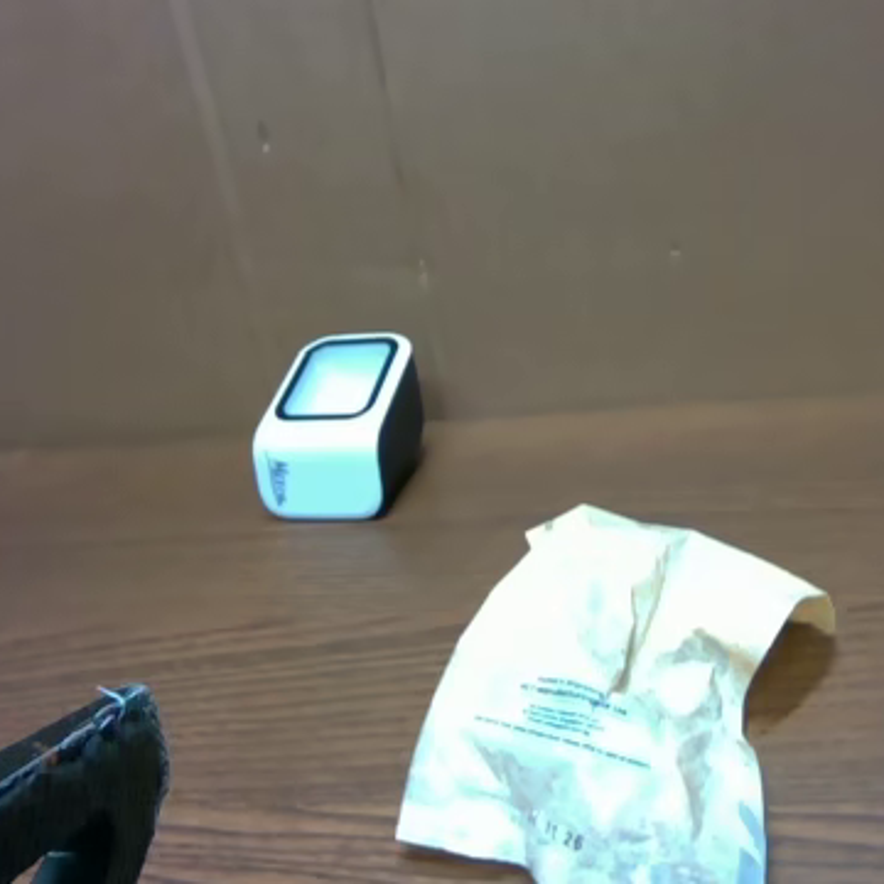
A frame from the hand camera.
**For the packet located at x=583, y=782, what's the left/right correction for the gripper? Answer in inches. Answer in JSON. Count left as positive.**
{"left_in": -0.5}

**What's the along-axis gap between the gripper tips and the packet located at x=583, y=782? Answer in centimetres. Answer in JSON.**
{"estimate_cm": 12.4}

